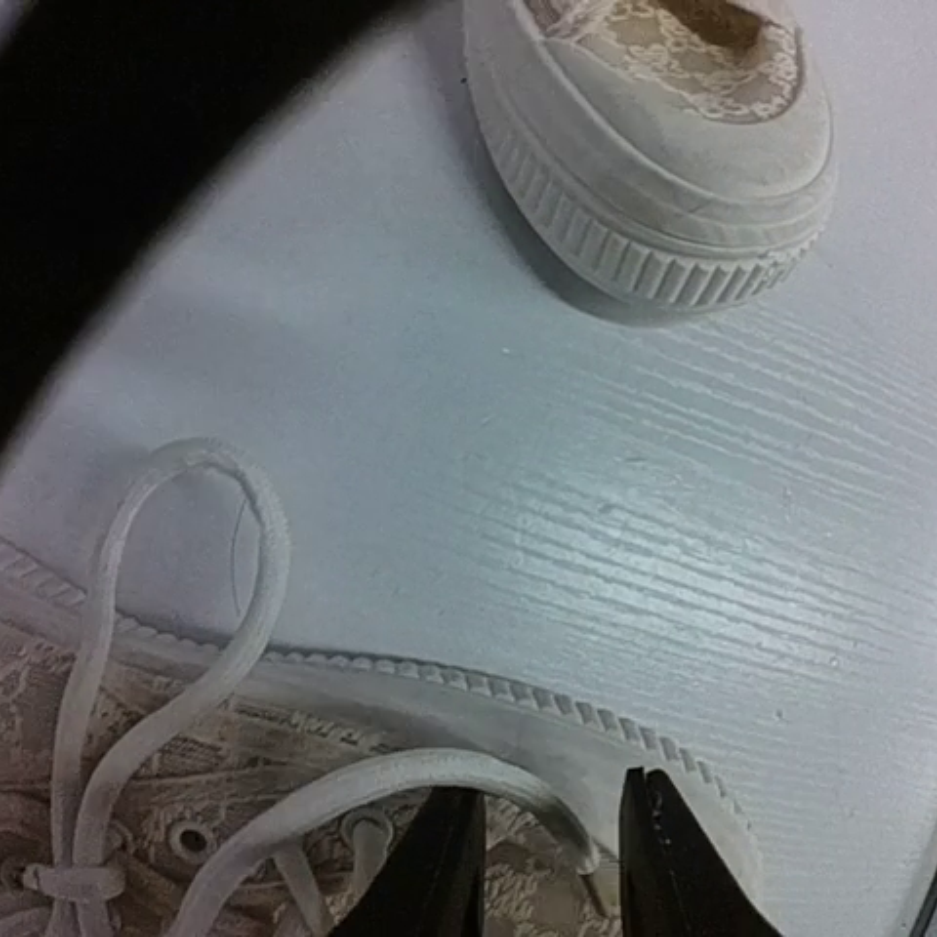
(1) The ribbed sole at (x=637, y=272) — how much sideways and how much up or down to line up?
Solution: 0.7 in to the right, then 2.4 in up
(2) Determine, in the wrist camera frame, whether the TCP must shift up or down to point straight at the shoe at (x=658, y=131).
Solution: up
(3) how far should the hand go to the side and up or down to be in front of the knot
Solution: 3.0 in to the left, then 0.2 in down
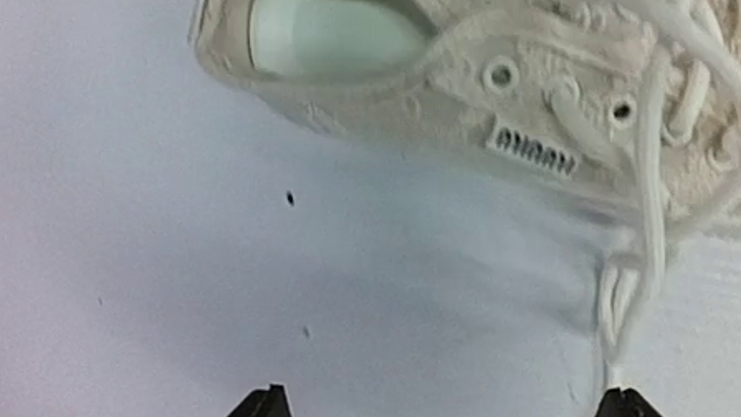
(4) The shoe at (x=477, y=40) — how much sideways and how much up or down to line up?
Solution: 0.2 in to the right, then 2.0 in up
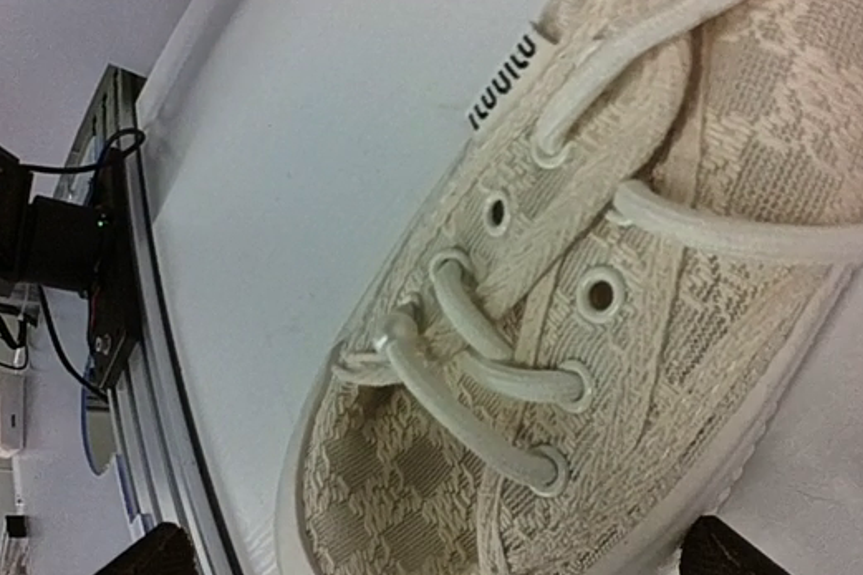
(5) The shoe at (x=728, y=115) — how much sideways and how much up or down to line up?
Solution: 1.5 in to the right, then 3.0 in up
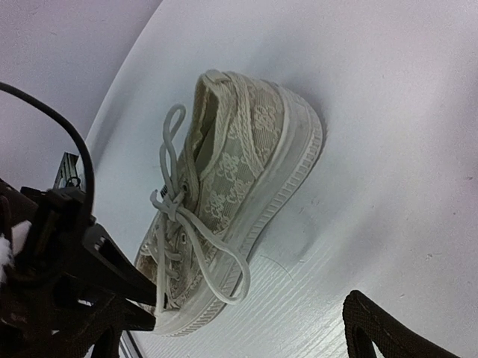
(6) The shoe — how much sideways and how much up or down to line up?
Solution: 0.4 in to the right, then 1.6 in up
